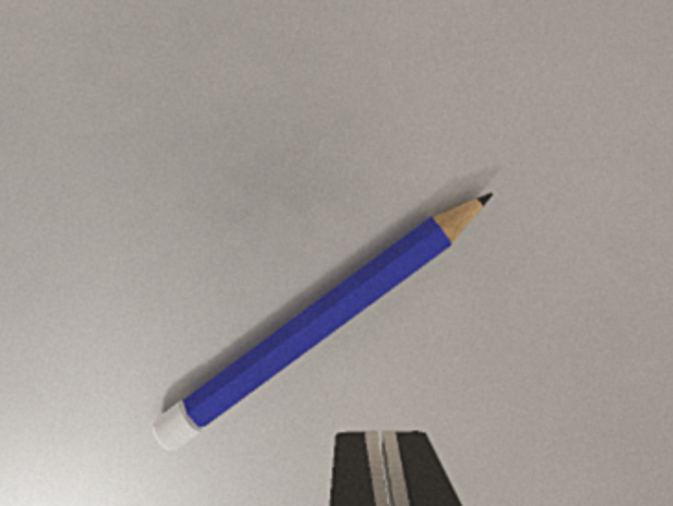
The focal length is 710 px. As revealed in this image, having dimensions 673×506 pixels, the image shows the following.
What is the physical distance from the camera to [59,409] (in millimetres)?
165

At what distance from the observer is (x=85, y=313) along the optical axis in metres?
0.160

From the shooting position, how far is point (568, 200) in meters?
0.167

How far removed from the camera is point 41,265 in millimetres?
157

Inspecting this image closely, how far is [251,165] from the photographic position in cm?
15.7

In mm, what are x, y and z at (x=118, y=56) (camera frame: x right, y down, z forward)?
(-46, -42, 149)

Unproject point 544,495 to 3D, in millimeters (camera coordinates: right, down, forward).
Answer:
(53, 62, 184)

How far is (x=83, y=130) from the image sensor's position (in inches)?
5.96

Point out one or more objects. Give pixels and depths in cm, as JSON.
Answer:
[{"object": "pencil", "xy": [314, 325], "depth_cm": 15.8}]

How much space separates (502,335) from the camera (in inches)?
6.79

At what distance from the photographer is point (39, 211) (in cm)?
15.4
